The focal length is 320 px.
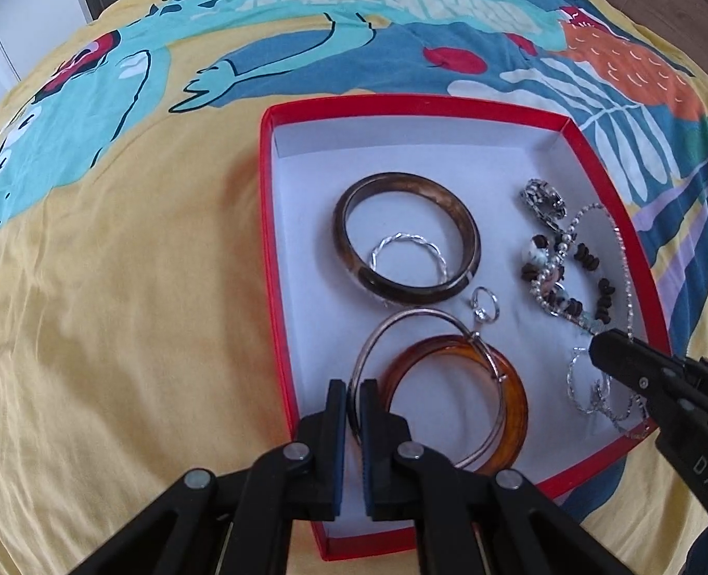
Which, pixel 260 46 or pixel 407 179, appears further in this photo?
pixel 260 46

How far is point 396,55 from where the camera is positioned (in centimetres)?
22.6

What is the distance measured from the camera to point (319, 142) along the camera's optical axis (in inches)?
6.73

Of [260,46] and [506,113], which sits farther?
[260,46]

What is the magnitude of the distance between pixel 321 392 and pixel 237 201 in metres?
0.112

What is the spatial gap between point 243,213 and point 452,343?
126mm

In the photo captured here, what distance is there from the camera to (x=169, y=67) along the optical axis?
0.758ft

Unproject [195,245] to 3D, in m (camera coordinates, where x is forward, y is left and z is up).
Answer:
(0.157, 0.086, 0.024)

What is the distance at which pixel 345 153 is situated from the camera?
179mm

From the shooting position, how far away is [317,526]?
0.293 ft

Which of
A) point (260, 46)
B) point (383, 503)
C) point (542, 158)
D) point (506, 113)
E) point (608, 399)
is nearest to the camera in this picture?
point (383, 503)

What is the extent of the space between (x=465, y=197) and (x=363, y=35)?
0.705ft

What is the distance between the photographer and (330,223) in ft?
0.535

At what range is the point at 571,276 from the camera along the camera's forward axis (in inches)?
6.39

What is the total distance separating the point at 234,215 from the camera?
164 mm

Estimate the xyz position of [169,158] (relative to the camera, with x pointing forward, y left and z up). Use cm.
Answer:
(17.9, 12.4, 9.0)

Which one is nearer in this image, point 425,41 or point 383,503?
point 383,503

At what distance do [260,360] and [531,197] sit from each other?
0.590ft

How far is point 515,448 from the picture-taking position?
122 millimetres

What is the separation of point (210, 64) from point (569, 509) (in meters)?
0.432

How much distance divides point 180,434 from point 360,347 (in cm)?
9.8

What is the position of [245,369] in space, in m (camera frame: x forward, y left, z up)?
(0.137, 0.050, -0.037)

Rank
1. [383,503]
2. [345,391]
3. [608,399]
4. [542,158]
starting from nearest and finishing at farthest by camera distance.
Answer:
1. [383,503]
2. [345,391]
3. [608,399]
4. [542,158]
